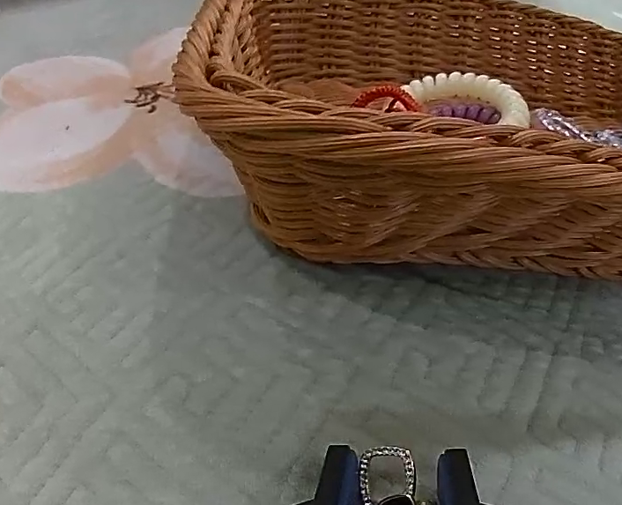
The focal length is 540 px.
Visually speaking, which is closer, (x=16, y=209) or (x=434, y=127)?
(x=434, y=127)

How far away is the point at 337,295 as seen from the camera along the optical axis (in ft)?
0.545

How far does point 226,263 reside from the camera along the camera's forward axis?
174mm

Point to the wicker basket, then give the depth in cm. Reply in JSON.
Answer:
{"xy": [501, 214], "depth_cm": 15.6}

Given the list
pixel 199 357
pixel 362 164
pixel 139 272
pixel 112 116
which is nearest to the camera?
pixel 362 164

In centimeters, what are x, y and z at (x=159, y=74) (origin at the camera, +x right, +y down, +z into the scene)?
(-8.7, -10.0, 28.6)

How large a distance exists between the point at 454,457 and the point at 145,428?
2.97 inches

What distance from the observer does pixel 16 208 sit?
7.42 inches

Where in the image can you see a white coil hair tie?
(477, 92)

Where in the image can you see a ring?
[392, 501]

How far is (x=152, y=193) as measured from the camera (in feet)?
0.654

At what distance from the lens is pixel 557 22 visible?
0.880 feet

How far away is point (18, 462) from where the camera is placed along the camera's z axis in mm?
116

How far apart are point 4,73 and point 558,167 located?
0.318 m

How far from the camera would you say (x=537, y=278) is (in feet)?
0.602

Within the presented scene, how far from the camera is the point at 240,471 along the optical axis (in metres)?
0.121

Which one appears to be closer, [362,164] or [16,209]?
[362,164]

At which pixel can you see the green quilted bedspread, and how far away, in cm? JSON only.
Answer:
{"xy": [60, 408], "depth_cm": 12.9}

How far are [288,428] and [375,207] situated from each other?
0.062 metres

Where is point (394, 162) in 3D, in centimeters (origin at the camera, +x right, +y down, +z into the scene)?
(1.7, -1.9, 11.5)

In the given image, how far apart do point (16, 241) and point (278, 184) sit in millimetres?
104
